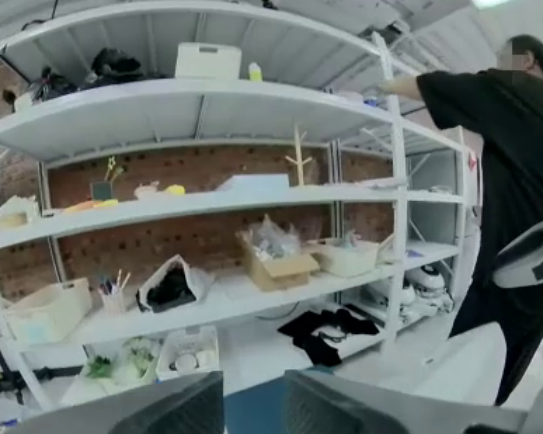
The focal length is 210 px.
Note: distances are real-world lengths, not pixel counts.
The segment joining the spot at pixel [344, 110] and the spot at pixel [159, 134] has a length of 94.3 centimetres.
Along the camera's viewing axis, the spot at pixel [385, 150] is 188.6 centimetres out.
Looking through the camera, the spot at pixel [382, 266] is about 111.3 centimetres away.
As for the spot at pixel [344, 110] and the spot at pixel [403, 301], the farther away is the spot at pixel [403, 301].
The depth of the spot at pixel [159, 134] is 107.9 centimetres.
The camera's distance to the spot at pixel [162, 128] comes out to 102.2 centimetres.
Measured from the camera, the spot at pixel [246, 149] is 145.3 centimetres away.
The spot at pixel [246, 149] and the spot at pixel [403, 301] sit about 153.4 centimetres from each other.
